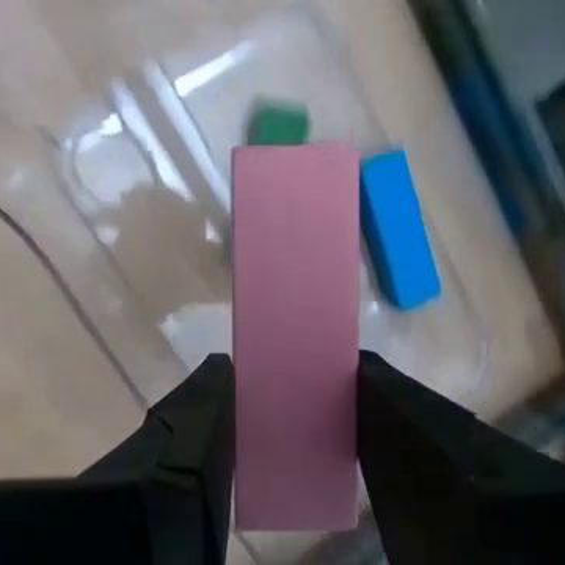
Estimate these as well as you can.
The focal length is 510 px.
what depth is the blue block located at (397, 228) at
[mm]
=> 241
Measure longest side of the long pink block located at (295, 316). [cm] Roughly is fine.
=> 7
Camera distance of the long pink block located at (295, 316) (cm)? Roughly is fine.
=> 9
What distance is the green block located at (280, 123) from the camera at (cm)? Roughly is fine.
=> 22
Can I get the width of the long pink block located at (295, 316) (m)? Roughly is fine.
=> 0.02
